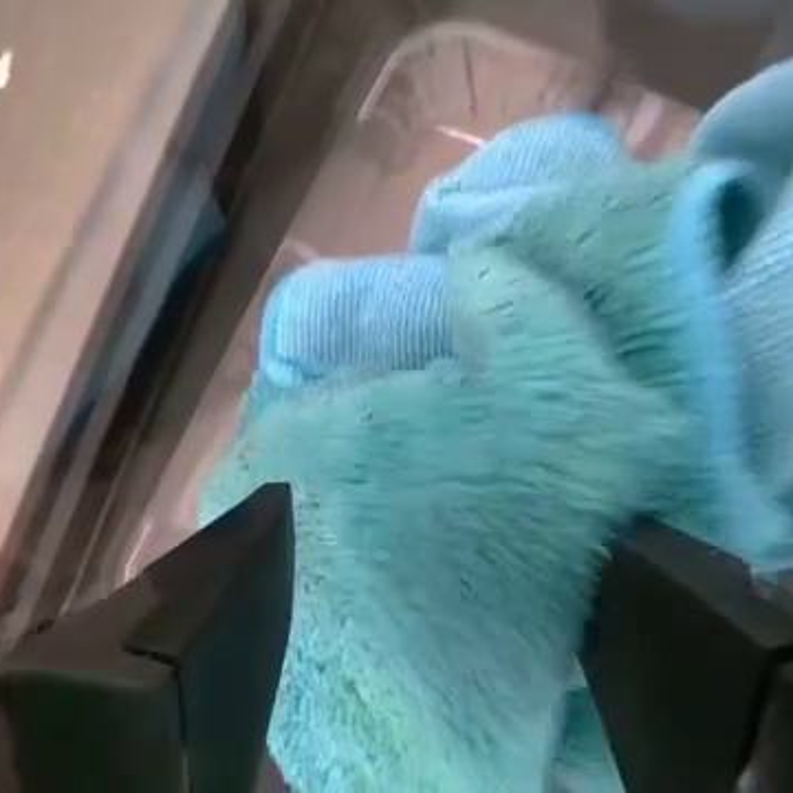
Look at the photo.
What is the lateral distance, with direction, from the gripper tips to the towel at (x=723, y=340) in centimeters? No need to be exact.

4 centimeters right

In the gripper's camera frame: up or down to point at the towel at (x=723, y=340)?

up

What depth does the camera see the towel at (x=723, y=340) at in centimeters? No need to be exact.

10 centimeters

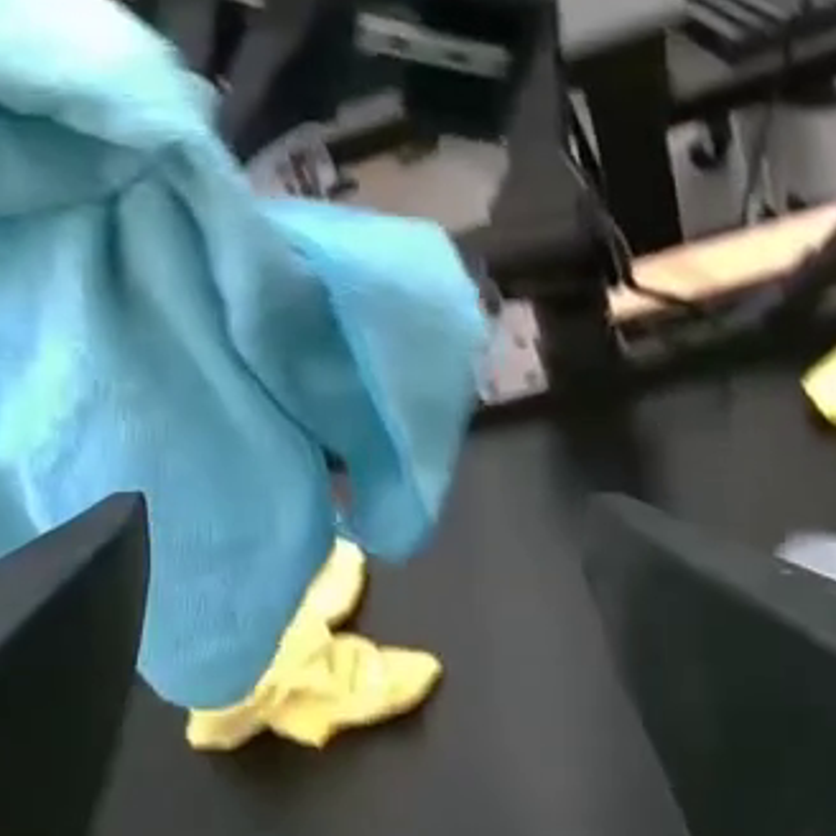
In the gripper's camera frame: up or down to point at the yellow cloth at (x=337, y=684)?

down

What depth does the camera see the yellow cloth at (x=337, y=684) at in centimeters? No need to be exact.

47 centimeters

